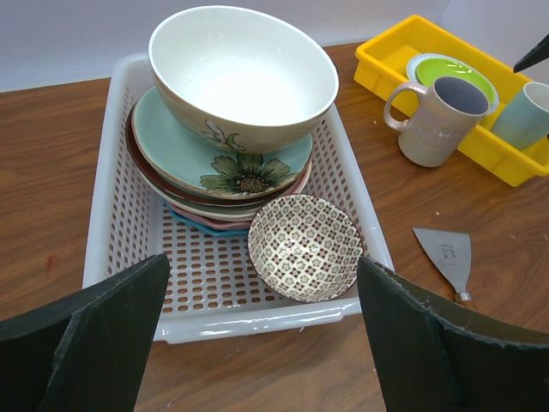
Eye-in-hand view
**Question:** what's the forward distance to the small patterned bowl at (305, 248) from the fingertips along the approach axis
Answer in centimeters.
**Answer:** 13.6 cm

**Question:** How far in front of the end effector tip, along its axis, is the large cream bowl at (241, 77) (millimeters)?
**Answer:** 289 mm

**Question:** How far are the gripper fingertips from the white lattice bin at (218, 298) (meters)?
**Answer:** 0.238 m

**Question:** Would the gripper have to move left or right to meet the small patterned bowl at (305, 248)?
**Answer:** right

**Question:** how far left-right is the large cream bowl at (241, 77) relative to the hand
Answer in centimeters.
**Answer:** left by 3.4 cm

